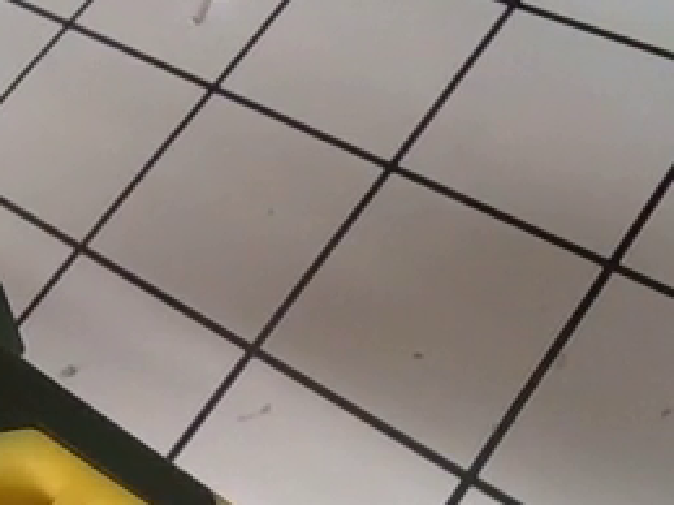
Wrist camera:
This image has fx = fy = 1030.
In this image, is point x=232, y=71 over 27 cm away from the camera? Yes.
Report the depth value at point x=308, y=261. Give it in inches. Its depth is about 16.9 in.
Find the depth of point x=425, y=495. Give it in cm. It's roughly 36.9 cm from the lens.
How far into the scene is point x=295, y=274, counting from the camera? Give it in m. Looks like 0.427 m.
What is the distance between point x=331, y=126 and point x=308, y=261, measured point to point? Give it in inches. I get 2.7 in.
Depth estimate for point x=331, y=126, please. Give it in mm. Point x=331, y=126 sits about 464 mm away.
